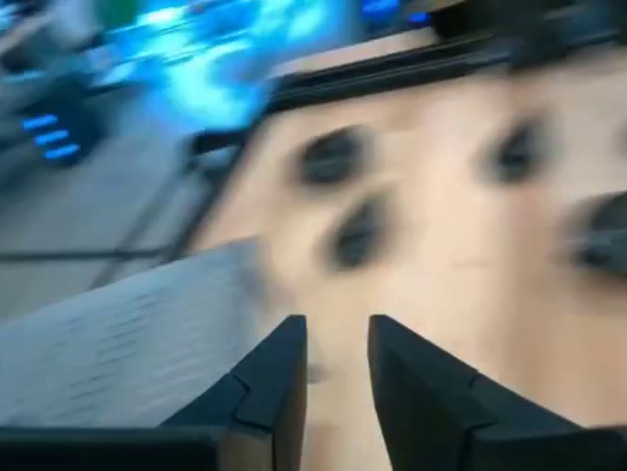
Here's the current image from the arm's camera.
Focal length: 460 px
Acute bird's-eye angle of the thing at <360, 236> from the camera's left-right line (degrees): 57
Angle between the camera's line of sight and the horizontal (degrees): 38
